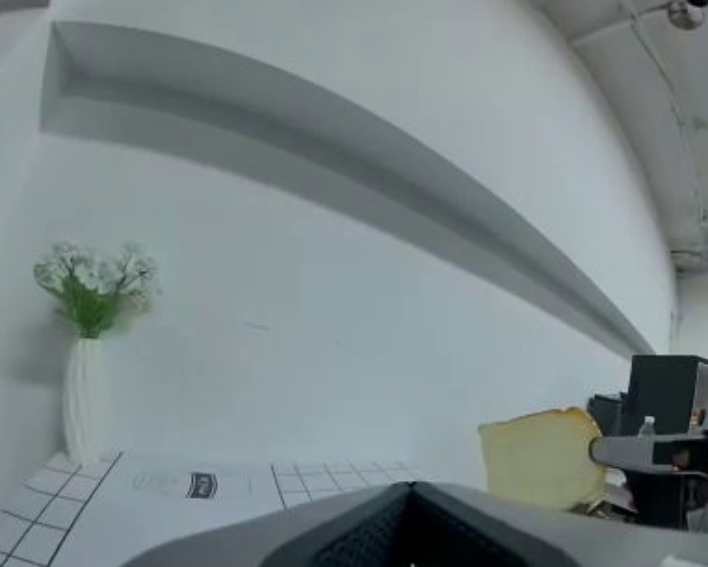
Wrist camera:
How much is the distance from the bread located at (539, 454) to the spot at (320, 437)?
48.7 centimeters.
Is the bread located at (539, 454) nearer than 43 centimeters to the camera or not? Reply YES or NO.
YES.
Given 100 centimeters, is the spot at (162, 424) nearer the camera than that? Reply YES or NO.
YES.
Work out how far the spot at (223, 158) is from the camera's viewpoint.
57.1 centimeters.
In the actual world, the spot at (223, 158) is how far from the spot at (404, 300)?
50.9 centimeters.
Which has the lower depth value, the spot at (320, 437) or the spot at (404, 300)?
The spot at (320, 437).
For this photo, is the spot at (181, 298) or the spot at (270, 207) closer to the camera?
The spot at (181, 298).
